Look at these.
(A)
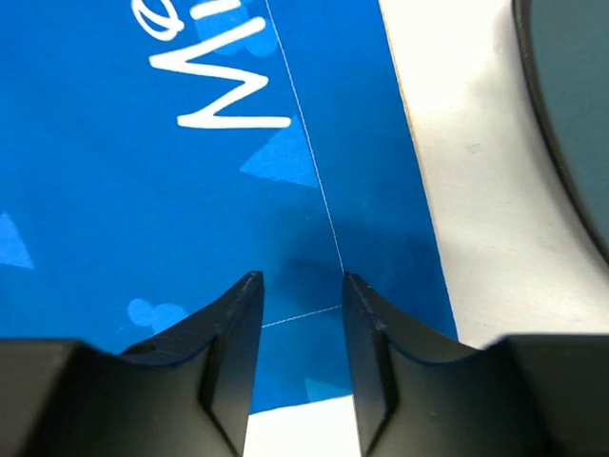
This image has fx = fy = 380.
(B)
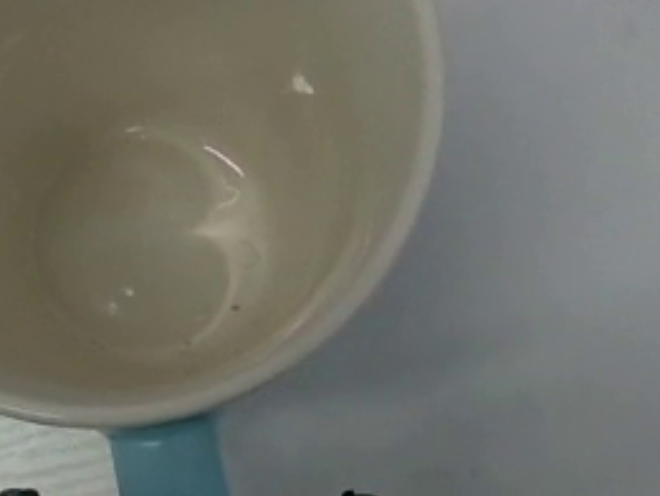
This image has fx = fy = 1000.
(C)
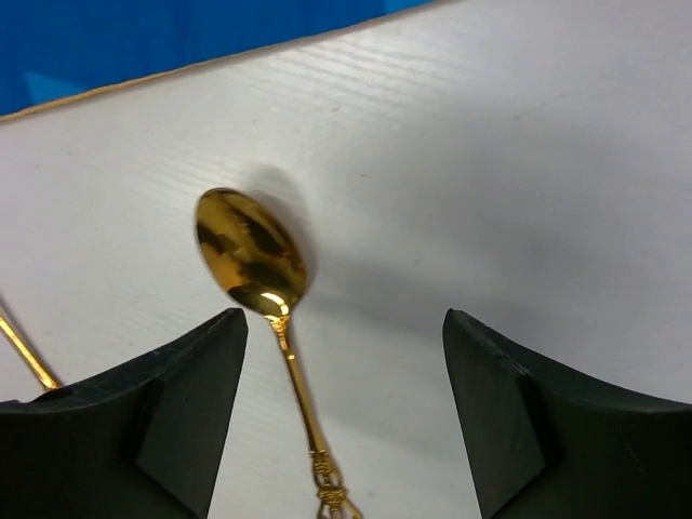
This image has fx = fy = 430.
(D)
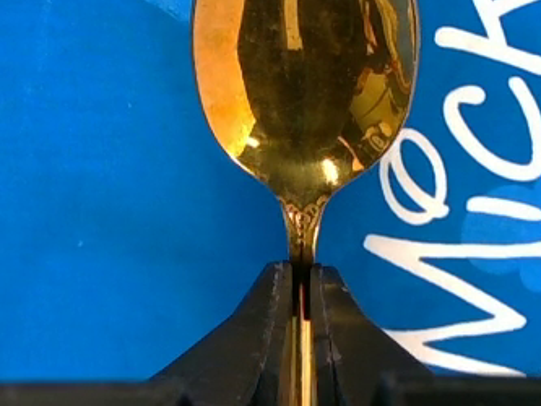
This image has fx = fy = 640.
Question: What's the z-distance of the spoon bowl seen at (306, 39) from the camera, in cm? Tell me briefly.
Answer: 11.6 centimetres from the camera.

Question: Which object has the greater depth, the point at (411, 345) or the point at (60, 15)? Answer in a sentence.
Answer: The point at (411, 345) is farther.

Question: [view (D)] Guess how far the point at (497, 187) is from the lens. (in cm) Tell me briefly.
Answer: Looks like 15.8 centimetres.

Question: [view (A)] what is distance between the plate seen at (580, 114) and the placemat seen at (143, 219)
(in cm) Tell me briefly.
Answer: ~18.7 centimetres

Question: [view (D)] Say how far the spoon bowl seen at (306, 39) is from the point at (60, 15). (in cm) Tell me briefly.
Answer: About 5.7 centimetres apart.

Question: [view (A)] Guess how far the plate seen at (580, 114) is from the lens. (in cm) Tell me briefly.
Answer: 13.2 centimetres from the camera.

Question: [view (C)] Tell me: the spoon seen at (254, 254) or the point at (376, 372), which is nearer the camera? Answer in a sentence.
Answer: That's the spoon seen at (254, 254).

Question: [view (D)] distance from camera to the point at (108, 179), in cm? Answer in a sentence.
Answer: Its depth is about 15.0 centimetres.

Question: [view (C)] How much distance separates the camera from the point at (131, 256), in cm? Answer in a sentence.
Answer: Its depth is about 20.3 centimetres.

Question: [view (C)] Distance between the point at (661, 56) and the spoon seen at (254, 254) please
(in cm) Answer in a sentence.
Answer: It's about 16.2 centimetres.

